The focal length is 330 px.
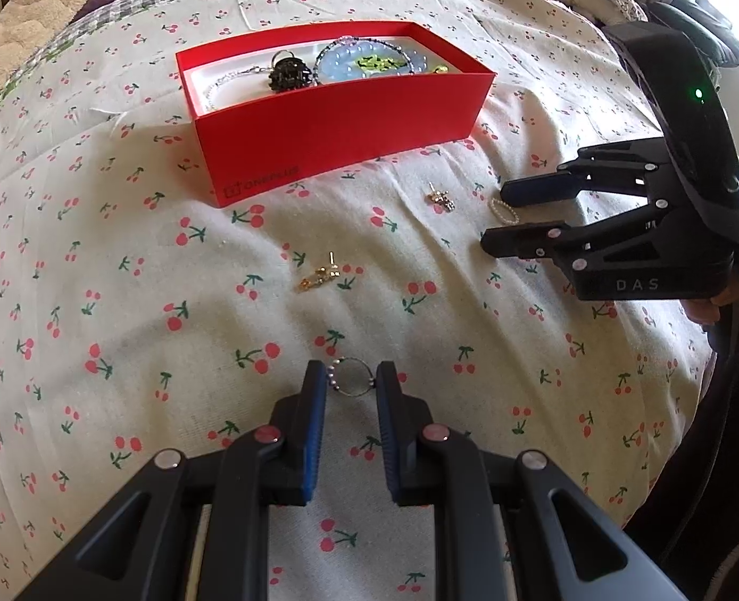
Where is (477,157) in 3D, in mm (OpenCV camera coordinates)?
(74, -96, 199)

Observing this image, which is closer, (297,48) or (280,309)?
(280,309)

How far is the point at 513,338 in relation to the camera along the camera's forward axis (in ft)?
0.483

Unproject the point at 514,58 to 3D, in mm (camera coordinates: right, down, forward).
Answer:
(186, -296, 294)

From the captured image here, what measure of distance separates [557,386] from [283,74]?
20.7cm

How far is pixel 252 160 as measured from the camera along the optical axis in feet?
0.448

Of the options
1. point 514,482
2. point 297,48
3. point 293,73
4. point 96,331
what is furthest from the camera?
point 297,48

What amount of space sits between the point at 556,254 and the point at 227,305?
0.494ft

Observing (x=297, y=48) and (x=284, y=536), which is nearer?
(x=284, y=536)

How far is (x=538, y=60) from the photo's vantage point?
1.000 ft

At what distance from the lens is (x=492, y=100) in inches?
9.06

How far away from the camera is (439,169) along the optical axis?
0.185 metres

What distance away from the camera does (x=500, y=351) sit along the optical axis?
144mm

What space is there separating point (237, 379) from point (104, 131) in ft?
0.686

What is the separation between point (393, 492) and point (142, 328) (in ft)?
0.393

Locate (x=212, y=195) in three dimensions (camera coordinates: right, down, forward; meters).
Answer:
(-0.082, -0.055, 0.152)

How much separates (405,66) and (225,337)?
187 millimetres

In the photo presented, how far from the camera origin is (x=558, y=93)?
0.278m

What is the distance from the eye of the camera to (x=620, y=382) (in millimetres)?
141

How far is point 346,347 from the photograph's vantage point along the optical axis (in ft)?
0.443

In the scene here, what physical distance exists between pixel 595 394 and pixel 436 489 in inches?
5.06

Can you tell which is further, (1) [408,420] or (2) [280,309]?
(2) [280,309]

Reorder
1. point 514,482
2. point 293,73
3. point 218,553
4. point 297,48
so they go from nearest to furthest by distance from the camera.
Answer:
point 218,553 < point 514,482 < point 293,73 < point 297,48
